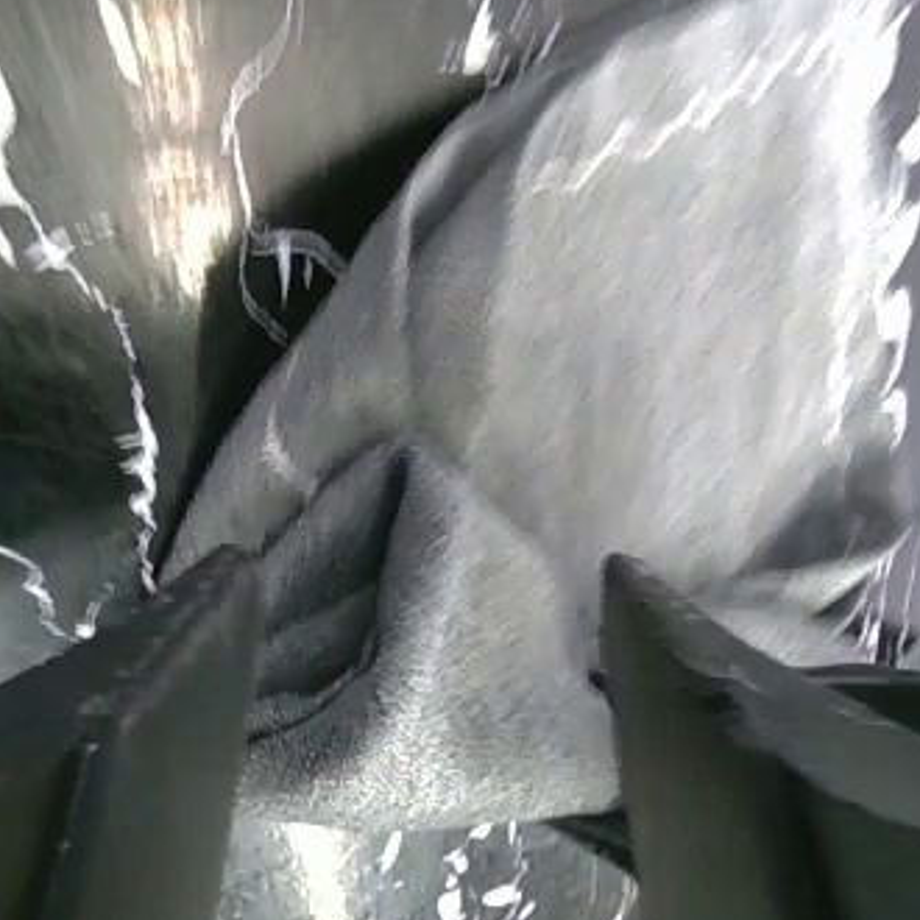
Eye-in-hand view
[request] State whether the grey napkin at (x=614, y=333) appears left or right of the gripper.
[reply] right
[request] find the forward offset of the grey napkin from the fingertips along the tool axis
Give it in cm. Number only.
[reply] 8.6
